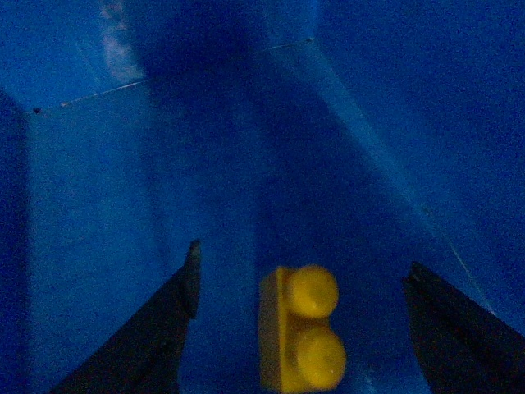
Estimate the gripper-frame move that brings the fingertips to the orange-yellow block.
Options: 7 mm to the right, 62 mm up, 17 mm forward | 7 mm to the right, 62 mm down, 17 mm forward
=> 7 mm to the right, 62 mm down, 17 mm forward
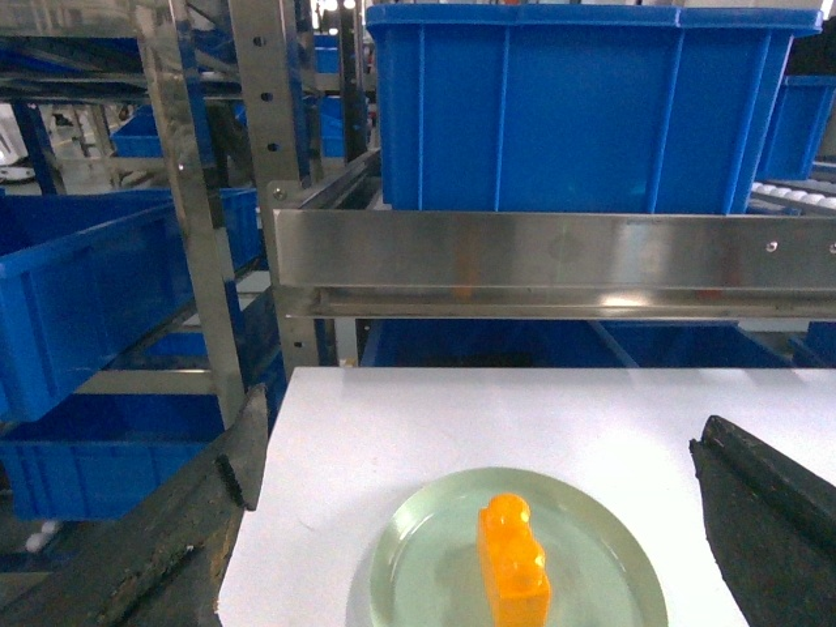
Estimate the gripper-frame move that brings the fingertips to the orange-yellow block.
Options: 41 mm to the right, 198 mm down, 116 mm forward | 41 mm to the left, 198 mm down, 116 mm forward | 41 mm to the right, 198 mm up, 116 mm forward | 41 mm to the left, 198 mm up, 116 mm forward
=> 41 mm to the right, 198 mm down, 116 mm forward
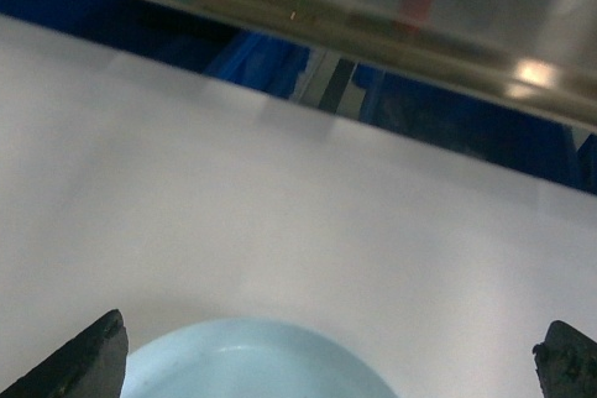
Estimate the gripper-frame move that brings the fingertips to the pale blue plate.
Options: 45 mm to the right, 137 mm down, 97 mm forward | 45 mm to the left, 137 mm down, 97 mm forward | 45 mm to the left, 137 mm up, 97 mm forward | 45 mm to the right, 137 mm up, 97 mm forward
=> 45 mm to the left, 137 mm down, 97 mm forward
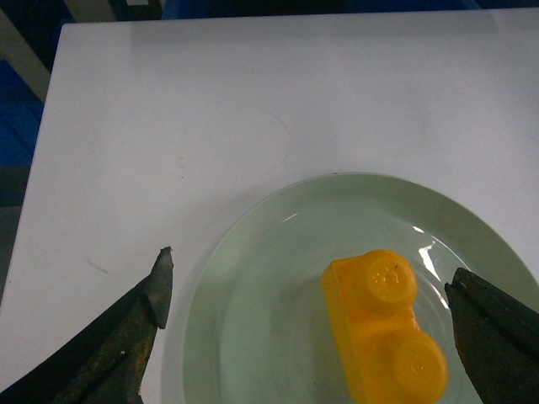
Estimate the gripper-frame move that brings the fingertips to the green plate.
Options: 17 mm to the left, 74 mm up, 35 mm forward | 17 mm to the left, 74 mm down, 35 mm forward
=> 17 mm to the left, 74 mm down, 35 mm forward
